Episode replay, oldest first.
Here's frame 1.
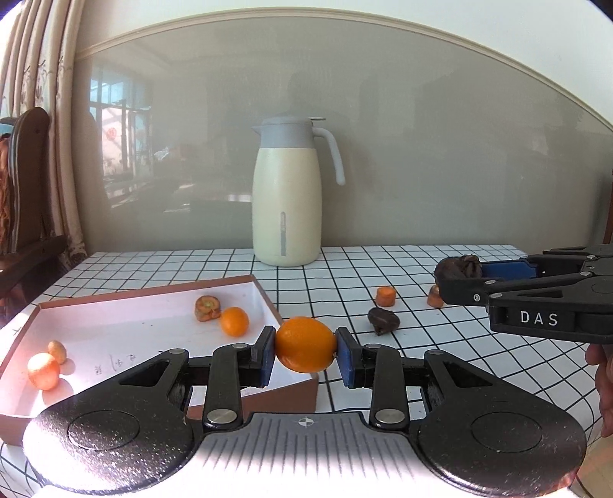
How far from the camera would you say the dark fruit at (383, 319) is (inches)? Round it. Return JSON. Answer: {"answer_in": 13}
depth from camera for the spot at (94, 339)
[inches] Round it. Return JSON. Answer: {"answer_in": 11}
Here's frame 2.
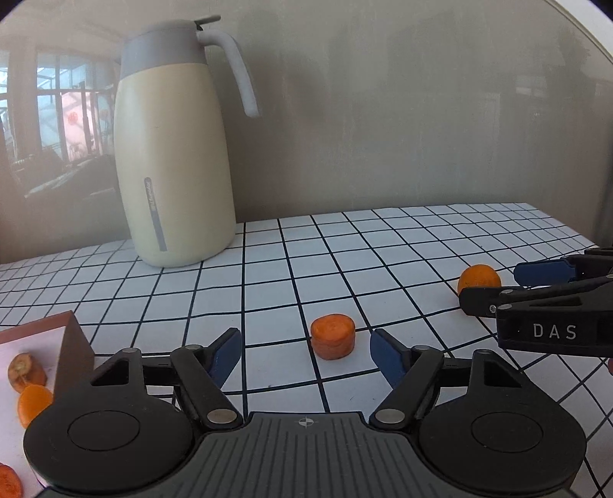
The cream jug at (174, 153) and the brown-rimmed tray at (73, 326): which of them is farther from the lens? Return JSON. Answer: {"answer": "cream jug"}
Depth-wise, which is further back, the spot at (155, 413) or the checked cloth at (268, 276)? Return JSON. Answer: {"answer": "checked cloth at (268, 276)"}
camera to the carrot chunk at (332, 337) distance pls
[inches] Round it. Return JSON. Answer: {"answer_in": 7}
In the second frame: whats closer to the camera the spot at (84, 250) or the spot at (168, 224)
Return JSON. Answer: {"answer": "spot at (168, 224)"}
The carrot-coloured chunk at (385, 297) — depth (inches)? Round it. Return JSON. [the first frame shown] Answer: {"answer_in": 16}
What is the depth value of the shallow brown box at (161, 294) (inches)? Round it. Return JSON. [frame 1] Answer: {"answer_in": 13}
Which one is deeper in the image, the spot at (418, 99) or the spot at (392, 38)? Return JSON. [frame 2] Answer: {"answer": "spot at (418, 99)"}
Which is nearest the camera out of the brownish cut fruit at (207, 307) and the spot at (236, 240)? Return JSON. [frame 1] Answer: {"answer": "brownish cut fruit at (207, 307)"}
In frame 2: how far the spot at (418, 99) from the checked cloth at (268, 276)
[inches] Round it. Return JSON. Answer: {"answer_in": 14}
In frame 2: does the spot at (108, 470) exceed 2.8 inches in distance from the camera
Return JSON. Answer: {"answer": false}
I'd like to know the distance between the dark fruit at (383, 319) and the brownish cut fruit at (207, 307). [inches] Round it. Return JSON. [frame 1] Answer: {"answer_in": 9}
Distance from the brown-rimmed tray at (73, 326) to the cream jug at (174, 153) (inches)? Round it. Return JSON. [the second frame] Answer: {"answer_in": 7}
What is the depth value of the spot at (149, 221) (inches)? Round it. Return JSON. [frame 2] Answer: {"answer_in": 10}
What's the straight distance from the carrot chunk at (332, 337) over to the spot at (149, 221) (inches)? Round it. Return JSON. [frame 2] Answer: {"answer_in": 8}
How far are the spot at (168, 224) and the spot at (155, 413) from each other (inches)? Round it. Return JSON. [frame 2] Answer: {"answer_in": 10}
